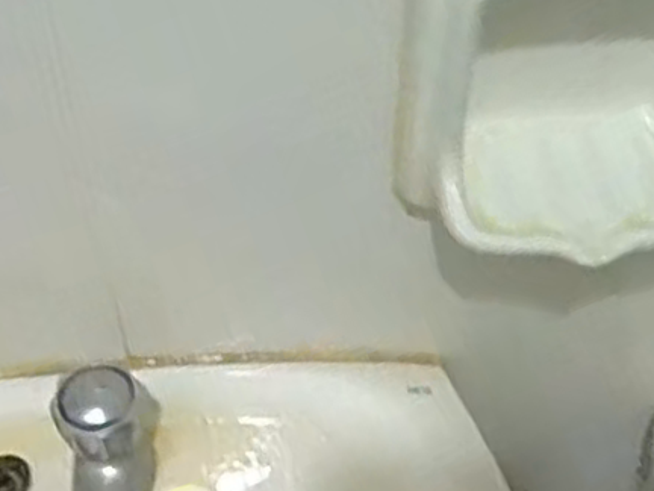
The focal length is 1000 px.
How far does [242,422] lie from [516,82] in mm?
244

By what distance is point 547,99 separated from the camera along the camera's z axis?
0.481 m

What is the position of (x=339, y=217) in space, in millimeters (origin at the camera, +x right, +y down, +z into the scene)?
(8, -20, 704)

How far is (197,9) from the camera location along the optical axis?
665 mm

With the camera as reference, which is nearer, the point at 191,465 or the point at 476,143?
the point at 476,143

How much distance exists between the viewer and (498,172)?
48.0cm

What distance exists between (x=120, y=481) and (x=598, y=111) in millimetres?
305

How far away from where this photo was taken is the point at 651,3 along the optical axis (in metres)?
0.464

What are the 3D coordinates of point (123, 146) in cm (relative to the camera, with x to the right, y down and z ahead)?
(-13.6, -6.6, 66.2)

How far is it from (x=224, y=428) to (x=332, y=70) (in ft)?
0.867

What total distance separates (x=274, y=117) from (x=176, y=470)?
25.8 centimetres

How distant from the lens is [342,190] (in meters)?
0.703

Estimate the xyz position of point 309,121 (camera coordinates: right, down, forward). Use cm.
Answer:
(-1.3, -8.6, 69.3)

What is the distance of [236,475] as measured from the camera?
550 mm

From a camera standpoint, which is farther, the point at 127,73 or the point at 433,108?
the point at 127,73

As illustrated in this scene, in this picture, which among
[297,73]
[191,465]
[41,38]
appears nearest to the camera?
[191,465]

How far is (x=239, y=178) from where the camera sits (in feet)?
2.267

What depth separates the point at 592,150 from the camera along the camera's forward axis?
48.1 cm

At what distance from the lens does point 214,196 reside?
68.5 cm

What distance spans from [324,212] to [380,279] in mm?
62

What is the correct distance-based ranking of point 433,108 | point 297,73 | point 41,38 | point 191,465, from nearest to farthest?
point 433,108 < point 191,465 < point 41,38 < point 297,73

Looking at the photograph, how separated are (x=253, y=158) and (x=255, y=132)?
0.058 ft

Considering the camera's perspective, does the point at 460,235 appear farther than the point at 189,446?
No
